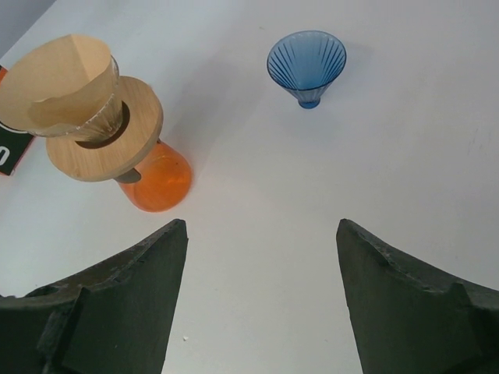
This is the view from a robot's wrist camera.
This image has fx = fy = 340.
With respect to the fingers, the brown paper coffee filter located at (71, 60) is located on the left.
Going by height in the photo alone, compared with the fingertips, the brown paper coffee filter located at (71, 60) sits higher.
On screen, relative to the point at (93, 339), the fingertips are higher.
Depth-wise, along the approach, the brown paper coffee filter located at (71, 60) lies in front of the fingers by 19.6cm.
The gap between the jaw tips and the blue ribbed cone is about 34.7cm.
